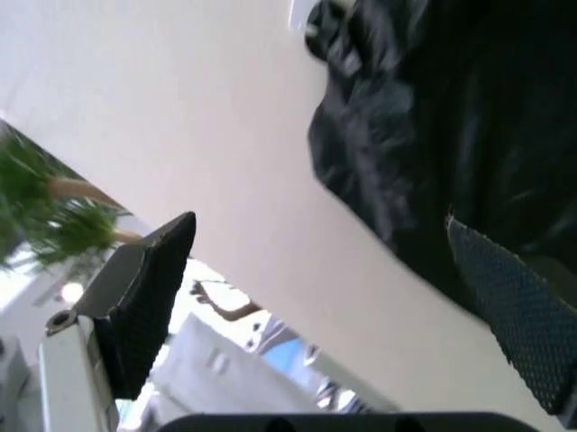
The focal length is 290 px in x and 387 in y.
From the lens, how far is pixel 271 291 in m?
0.732

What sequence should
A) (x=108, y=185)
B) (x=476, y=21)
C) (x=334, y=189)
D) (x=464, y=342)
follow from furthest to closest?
(x=108, y=185), (x=464, y=342), (x=334, y=189), (x=476, y=21)

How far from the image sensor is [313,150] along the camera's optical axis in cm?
42.7

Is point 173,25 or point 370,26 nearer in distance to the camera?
point 370,26

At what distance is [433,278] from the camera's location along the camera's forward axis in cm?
39.4

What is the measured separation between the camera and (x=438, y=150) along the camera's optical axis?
0.337 m

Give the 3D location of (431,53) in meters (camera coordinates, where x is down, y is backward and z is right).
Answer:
(-0.124, -0.296, 0.146)

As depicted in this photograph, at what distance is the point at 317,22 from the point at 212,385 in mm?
1200

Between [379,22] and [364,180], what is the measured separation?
0.150m

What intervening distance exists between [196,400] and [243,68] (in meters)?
1.098

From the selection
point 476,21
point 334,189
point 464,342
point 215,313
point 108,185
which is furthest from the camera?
point 215,313

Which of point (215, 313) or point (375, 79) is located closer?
point (375, 79)

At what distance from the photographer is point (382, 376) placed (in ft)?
2.317

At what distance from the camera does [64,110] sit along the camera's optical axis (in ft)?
2.494

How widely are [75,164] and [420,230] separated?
0.955 metres

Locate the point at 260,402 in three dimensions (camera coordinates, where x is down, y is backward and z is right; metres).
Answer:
(0.593, -1.252, -0.112)

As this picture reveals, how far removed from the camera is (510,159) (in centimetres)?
31.6

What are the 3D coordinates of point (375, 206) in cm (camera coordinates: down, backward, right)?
(-1.1, -40.4, 12.2)

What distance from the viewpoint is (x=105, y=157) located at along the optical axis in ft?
2.591

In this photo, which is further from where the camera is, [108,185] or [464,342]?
[108,185]

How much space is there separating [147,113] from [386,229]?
0.512 meters

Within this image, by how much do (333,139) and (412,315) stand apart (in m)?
0.323

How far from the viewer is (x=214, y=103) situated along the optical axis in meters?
0.522
